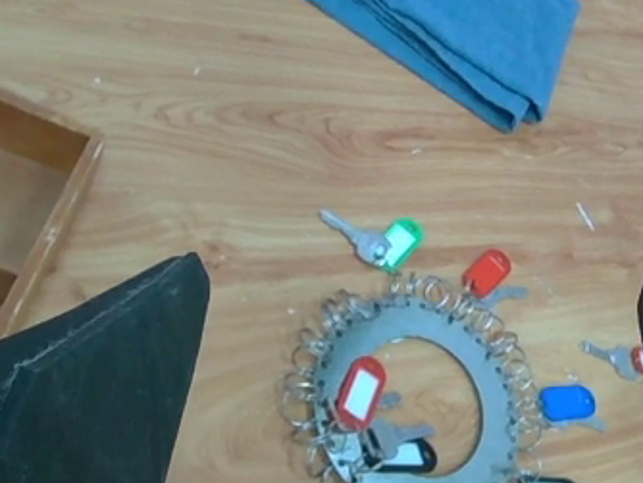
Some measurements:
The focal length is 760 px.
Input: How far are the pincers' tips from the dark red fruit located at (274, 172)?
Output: No dark red fruit in view, so I can't say.
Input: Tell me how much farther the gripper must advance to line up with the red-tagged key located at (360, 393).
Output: 10.6 cm
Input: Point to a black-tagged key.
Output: (407, 453)
